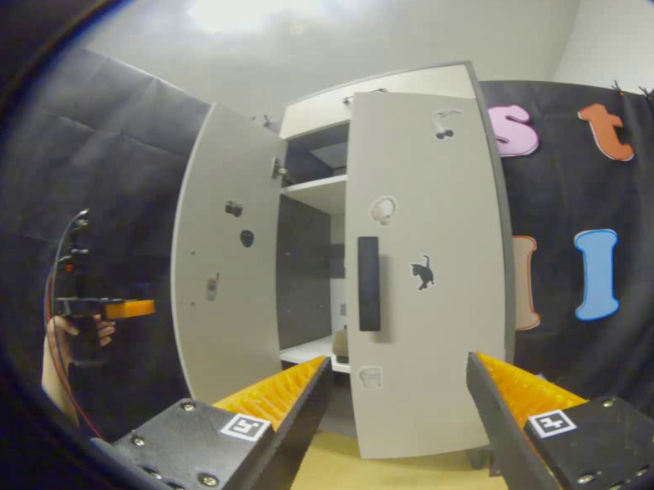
1. camera to the brown shoe seen at (x=341, y=341) distance pls
Use a full sentence.
The distance from the camera to the brown shoe seen at (x=341, y=341) comes out to 53.6 cm.
2. The point at (x=475, y=379) is how far from the camera? Use a full sentence.
From the viewpoint of this photo, the point at (x=475, y=379) is 11.0 cm away.
3. For this image, determine the depth of the point at (x=230, y=217). Use a full sentence.
The camera is separated from the point at (x=230, y=217) by 51.0 cm.
4. Is the point at (x=385, y=190) farther from the camera than the point at (x=547, y=420)? Yes or no?
Yes.
5. Figure out whether the point at (x=385, y=180) or the point at (x=217, y=301) is nearer the camera. Use a full sentence.
The point at (x=217, y=301) and the point at (x=385, y=180) differ in depth, and the closer of them is the point at (x=385, y=180).
6. distance camera the point at (x=415, y=309)
Use a full sentence.
In this image, the depth of the point at (x=415, y=309) is roughly 35.9 cm.
7. what is distance between the brown shoe seen at (x=341, y=341) and the point at (x=230, y=217)
Use a full sentence.
In the real scene, the brown shoe seen at (x=341, y=341) and the point at (x=230, y=217) are separated by 36.6 cm, point to point.
